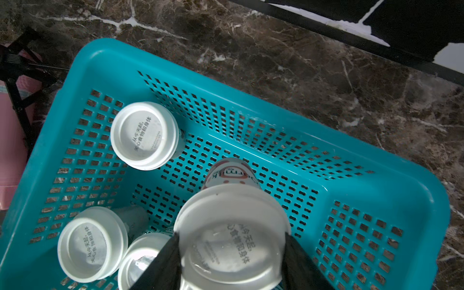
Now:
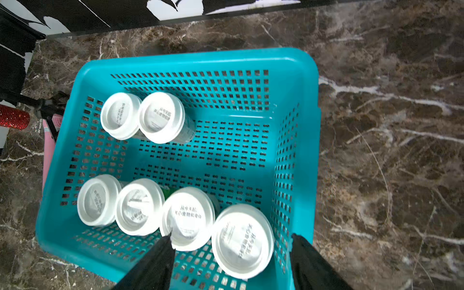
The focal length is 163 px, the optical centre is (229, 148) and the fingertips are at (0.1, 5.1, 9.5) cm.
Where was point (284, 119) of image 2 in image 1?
[348, 208]
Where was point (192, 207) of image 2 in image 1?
out of view
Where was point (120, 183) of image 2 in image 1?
[125, 226]
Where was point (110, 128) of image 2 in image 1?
[124, 152]
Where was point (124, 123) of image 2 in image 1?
[147, 150]
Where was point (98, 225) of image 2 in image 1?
[88, 279]
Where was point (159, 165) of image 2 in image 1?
[172, 192]
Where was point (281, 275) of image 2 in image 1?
out of view
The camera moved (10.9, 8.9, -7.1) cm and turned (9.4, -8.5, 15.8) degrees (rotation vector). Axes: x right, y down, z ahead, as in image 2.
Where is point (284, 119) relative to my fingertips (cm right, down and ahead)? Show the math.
Match in image 1: (348, 208)
Lens distortion: small
Corrected for the turn = (348, 208) rotated by (-9.4, 8.5, -15.8) degrees = (419, 204)
Disparity in x = 419 - 284 = 135 px
Pixels from centre = 419 - 229 = 190 px
Depth = (focal length * move right - pixels from centre * move ahead) / disparity = (163 * 10.9 - 190 * (-7.1)) / 135 = (1776.7 - (-1349)) / 135 = 3125.7 / 135 = 23.2 cm
Right of the camera: about 7.8 cm
Down from the camera: about -3.8 cm
From the fingertips = (right, down, depth) - fingertips = (7.8, -3.8, 23.2) - (0.1, 5.1, 9.5) = (7.7, -8.9, 13.7) cm
Between the fingers? no
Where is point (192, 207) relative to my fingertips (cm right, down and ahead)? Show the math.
Match in image 1: out of view, so can't triangulate
Depth by eye: about 20.5 cm
Right of the camera: about -4.6 cm
Down from the camera: about 6.9 cm
From the fingertips = (right, down, depth) - fingertips = (-4.6, 6.9, 20.5) - (0.1, 5.1, 9.5) = (-4.7, 1.8, 11.0) cm
Between the fingers? no
